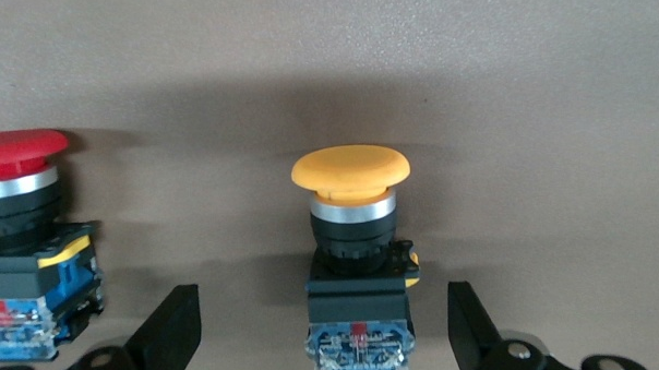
In the hand cam, gripper up or down to aim squarely at the yellow cap at x=352, y=172? Answer: Up.
need to line the fingers up with the yellow cap at x=352, y=172, which way, left or right? Answer: Right.
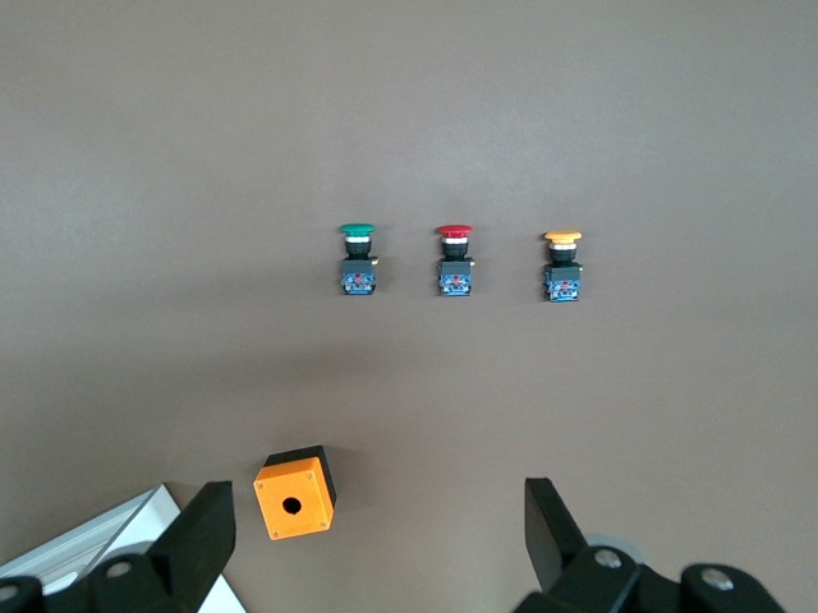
In the hand cam, gripper up or down to aim squarely at the yellow cap at x=560, y=236? Answer: Up.
need to line the fingers up with the yellow cap at x=560, y=236, which way, left or right? Answer: Right.
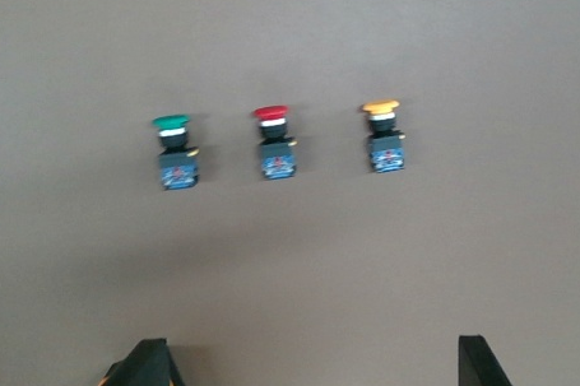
In the hand cam, gripper up or down to aim squarely at the yellow cap at x=375, y=107? Answer: Up.
need to line the fingers up with the yellow cap at x=375, y=107, which way, left or right? Answer: Right.
